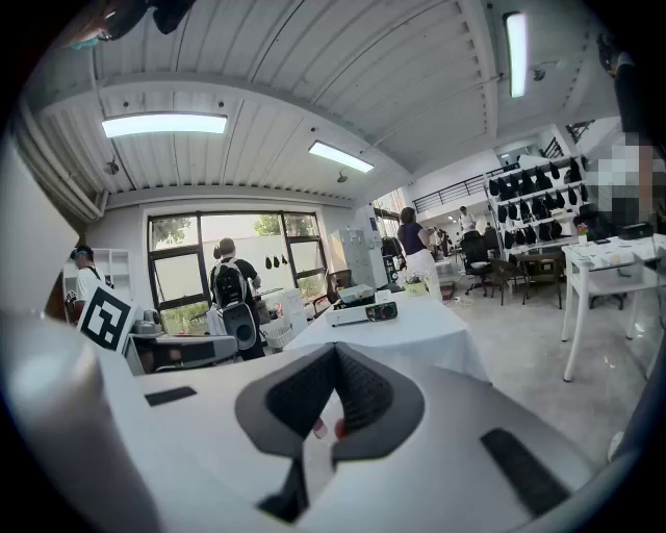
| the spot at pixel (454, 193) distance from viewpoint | 407.6 cm |
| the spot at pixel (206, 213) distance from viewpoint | 240.5 cm |
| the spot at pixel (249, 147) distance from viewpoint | 172.6 cm |
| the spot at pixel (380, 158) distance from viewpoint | 272.7 cm |
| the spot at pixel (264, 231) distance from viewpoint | 318.8 cm |
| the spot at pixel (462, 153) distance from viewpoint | 230.5 cm |
